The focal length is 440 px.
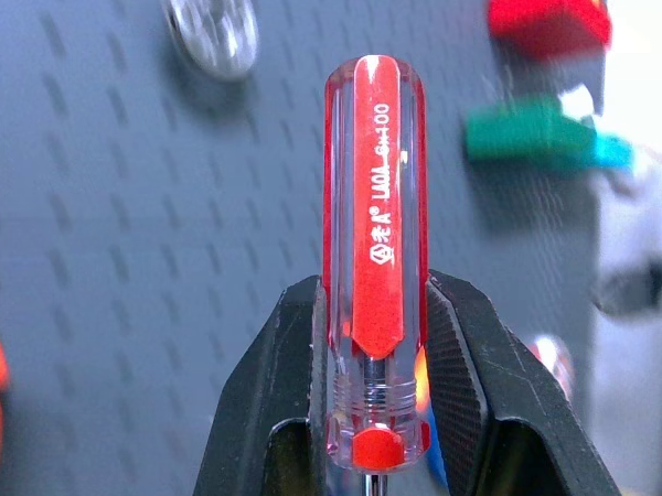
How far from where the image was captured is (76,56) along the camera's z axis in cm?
20.1

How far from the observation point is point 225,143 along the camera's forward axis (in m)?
0.25

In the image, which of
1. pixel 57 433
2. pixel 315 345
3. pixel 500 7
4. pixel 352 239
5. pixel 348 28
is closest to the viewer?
pixel 315 345

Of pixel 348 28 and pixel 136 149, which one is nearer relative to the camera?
pixel 136 149

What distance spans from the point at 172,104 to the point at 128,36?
0.04 metres

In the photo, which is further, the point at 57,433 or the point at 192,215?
the point at 192,215

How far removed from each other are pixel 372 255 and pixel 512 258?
448 mm

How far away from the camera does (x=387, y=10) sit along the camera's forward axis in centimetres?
34.5

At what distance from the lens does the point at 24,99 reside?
7.42 inches

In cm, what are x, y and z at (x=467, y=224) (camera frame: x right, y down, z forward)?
(13.4, -2.3, 42.8)

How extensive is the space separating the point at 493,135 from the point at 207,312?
0.31m

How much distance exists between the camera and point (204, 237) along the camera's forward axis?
0.24 meters

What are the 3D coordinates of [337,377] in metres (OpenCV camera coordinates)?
(0.001, 0.028, 0.092)

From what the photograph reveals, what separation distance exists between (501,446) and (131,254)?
0.661 feet

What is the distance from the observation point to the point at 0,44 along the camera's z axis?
18.2 centimetres

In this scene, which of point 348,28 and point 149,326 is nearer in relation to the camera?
point 149,326

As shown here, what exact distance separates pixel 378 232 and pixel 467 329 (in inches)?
1.12

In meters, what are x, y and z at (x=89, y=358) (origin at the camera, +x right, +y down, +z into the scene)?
(-0.114, 0.053, 0.204)

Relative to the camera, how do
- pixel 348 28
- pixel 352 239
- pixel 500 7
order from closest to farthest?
pixel 352 239
pixel 348 28
pixel 500 7

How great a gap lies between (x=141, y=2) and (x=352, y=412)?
226mm

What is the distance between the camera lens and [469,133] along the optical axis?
421 mm

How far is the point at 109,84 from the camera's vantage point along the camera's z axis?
21.0 cm

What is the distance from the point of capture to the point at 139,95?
21.9 centimetres
